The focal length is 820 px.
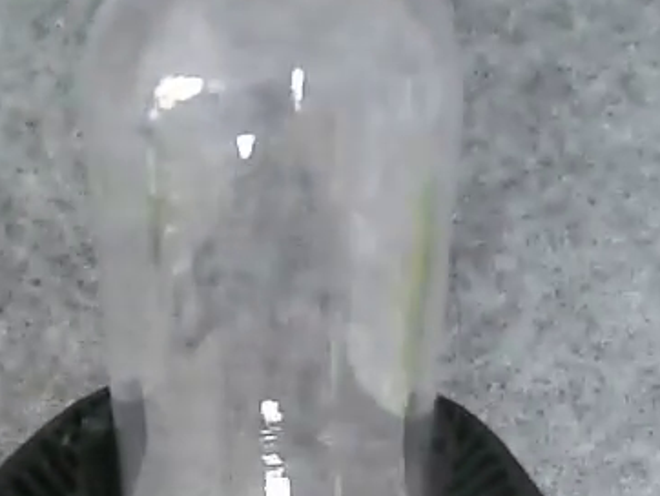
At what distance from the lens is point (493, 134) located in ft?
0.515

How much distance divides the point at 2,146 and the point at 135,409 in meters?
0.052

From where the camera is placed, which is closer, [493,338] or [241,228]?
[241,228]

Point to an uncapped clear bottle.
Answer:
[268,248]

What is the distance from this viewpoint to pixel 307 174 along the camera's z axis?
12.4 cm

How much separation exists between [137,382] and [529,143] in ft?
0.278

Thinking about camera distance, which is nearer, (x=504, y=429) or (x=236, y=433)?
(x=236, y=433)

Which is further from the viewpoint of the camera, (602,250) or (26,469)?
(602,250)

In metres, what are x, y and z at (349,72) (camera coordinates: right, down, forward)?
(0.003, -0.026, 0.125)

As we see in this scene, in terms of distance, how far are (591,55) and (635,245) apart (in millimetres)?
37

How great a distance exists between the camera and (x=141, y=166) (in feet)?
0.409

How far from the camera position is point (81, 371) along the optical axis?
146 mm

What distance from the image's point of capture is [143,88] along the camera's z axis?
0.123 m

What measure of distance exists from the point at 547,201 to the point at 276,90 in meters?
0.065

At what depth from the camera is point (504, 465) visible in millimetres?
112

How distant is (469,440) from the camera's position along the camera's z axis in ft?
0.391

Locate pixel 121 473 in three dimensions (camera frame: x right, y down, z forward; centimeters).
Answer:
(-3.1, 3.4, 11.9)

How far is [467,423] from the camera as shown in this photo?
0.403 ft
